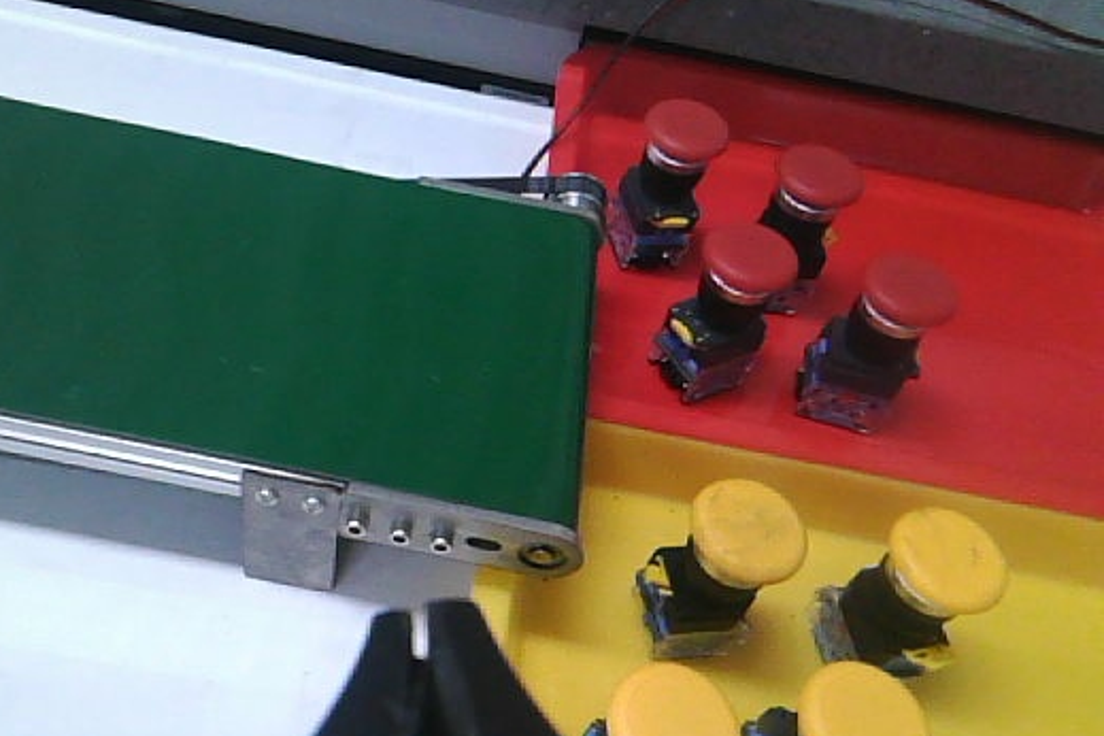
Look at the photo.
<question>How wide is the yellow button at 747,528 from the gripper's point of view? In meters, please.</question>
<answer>A gripper closing on the yellow button at 747,528 needs an opening of about 0.037 meters.</answer>
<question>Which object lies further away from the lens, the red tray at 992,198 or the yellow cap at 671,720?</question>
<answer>Of the red tray at 992,198 and the yellow cap at 671,720, the one with the larger depth is the red tray.</answer>
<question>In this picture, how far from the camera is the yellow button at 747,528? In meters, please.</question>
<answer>Measured from the camera, the yellow button at 747,528 is 0.339 meters away.</answer>
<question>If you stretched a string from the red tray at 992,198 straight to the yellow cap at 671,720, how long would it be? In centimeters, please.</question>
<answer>The vector from the red tray at 992,198 to the yellow cap at 671,720 has a length of 42.2 centimeters.</answer>
